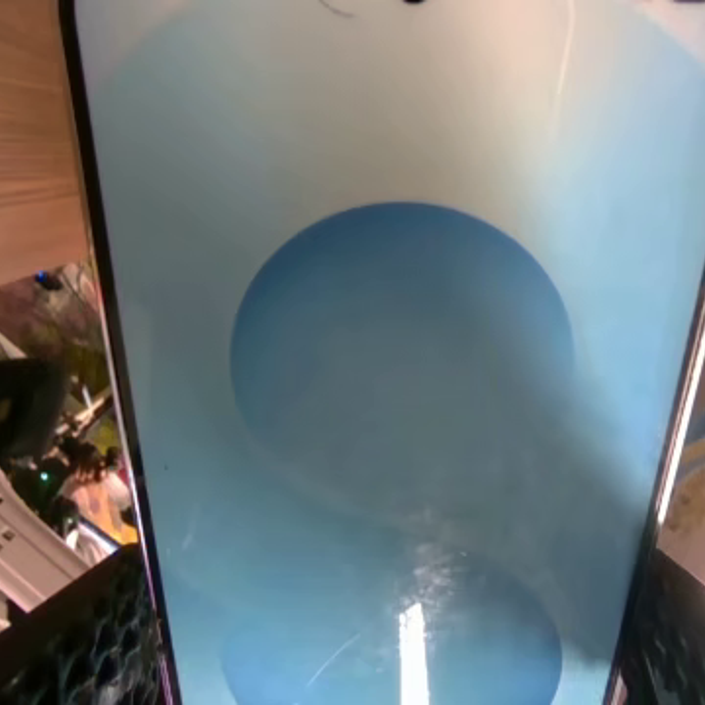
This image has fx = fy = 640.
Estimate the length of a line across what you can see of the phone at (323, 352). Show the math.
Actual span ≈ 7.1 cm
Opposite edges: (112, 352), (700, 352)
Apparent span = 700 - 112 = 588 px
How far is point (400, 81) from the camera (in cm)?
6.6
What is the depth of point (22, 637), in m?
0.065
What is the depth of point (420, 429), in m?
0.080
